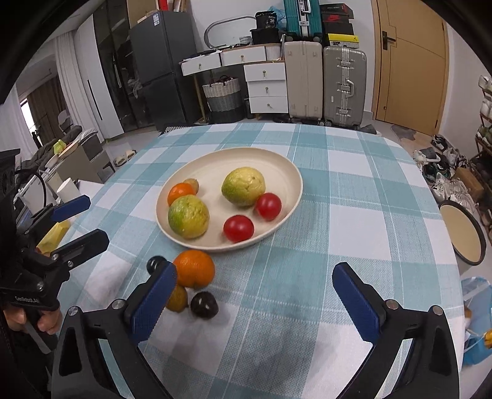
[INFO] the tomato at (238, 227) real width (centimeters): 3
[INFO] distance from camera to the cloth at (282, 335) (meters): 0.14
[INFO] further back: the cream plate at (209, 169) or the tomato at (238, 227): cream plate
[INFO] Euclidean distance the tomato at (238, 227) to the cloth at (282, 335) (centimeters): 11
